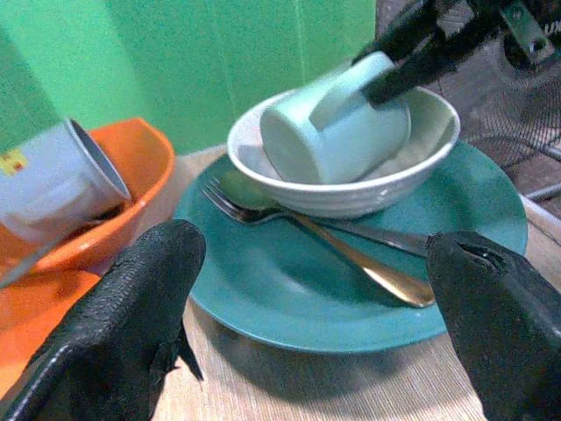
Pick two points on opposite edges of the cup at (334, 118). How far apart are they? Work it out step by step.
Real span ~ 7.1 cm
Opposite edges: (314, 80), (364, 173)
Apparent span = sqrt((364 - 314)**2 + (173 - 80)**2) = 106 px
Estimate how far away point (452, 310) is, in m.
0.086
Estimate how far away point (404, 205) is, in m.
0.256
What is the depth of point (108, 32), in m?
0.303
